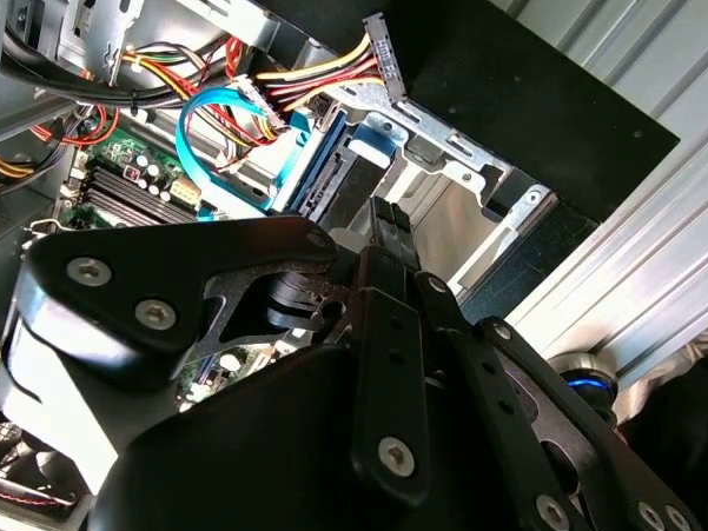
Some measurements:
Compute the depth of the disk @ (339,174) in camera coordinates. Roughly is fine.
Approximately 187mm.
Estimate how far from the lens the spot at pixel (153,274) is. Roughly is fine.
Approximately 80mm.
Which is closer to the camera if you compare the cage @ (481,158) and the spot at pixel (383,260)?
The spot at pixel (383,260).
